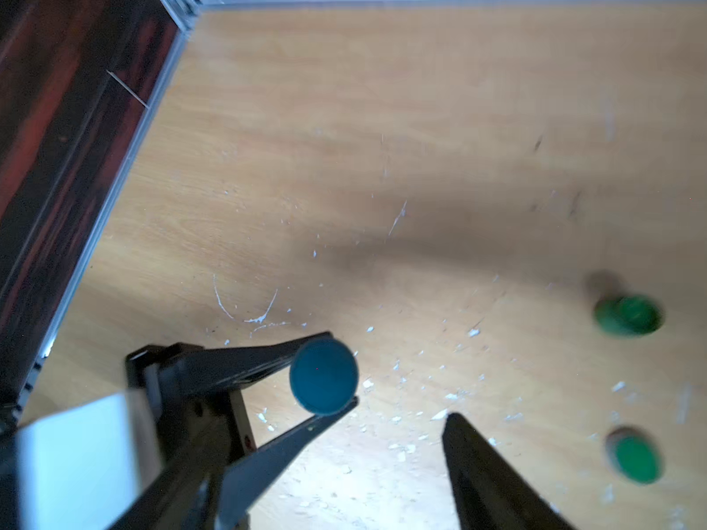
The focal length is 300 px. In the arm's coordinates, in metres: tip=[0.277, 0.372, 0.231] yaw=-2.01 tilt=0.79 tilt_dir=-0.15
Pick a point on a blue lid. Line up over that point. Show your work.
Blue lid: at (324, 369)
Spot straight below the gripper: (389, 380)
Error right in the picture ≈ -0.012 m
Error up in the picture ≈ 0.016 m
Picture right, in the arm's axes = (cos(yaw), sin(yaw)) = (cos(-2.01), sin(-2.01)) = (-0.425, -0.905)
Picture up, in the arm's axes = (-sin(yaw), cos(yaw)) = (0.905, -0.425)
Move = error right · picture right + error up · picture up = -0.012 · (-0.425, -0.905) + 0.016 · (0.905, -0.425) = (0.020, 0.004) m
New position = tip + move = (0.277, 0.372) + (0.020, 0.004) = (0.297, 0.376) m
Length of the move = √(0.020² + 0.004²) = 0.02040 m
Lined up before the move (within 0.02 m)? 0.02040 ≥ 0.02, so no
